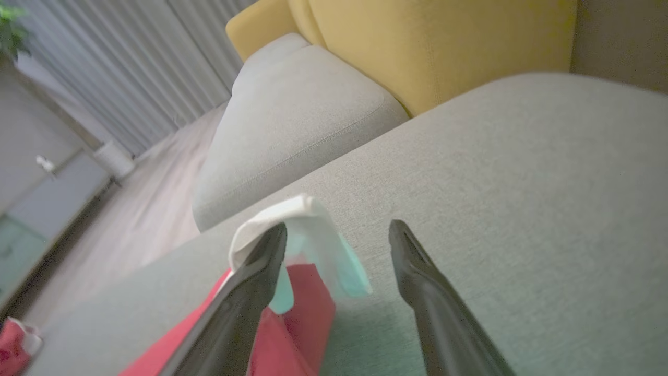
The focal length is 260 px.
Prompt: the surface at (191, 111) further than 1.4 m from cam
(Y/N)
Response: Y

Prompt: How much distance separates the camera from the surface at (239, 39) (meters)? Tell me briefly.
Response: Depth: 2.385 m.

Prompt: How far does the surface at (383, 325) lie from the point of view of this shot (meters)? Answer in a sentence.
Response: I'd say 0.186 m.

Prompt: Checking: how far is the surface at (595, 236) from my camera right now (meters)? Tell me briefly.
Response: About 0.169 m.

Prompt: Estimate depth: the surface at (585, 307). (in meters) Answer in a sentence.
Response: I'd estimate 0.146 m.

